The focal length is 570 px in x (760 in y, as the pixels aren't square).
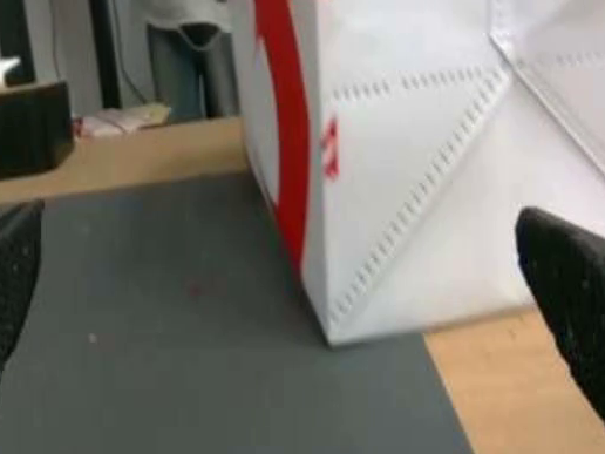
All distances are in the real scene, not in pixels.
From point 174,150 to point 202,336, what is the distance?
0.39m

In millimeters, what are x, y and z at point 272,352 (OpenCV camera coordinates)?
(-17, 49, 295)

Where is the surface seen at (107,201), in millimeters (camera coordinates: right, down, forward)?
(-190, -18, 528)

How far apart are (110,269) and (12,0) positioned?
0.64m

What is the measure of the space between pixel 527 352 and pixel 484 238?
0.04 m

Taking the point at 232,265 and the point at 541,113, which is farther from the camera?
the point at 232,265

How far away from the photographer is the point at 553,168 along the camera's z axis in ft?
0.99

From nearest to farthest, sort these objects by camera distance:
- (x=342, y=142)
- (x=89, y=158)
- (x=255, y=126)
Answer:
(x=342, y=142) → (x=255, y=126) → (x=89, y=158)

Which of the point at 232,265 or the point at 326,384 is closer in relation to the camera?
the point at 326,384

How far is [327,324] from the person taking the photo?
291 millimetres

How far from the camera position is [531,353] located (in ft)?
0.93

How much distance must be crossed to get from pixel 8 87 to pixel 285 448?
557 mm

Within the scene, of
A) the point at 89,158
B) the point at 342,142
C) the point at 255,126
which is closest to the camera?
the point at 342,142

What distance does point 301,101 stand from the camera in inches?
11.26

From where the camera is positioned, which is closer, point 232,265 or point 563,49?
point 563,49

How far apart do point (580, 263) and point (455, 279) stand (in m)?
0.20

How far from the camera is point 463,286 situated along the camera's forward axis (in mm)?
302

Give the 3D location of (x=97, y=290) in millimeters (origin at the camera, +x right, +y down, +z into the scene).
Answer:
(-139, 33, 371)

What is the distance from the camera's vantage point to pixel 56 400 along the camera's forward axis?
273 millimetres

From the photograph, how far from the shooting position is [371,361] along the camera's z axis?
0.924 ft

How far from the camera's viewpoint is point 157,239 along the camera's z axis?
43.7 cm

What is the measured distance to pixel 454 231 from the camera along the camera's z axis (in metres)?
0.29

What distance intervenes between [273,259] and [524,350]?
0.530ft
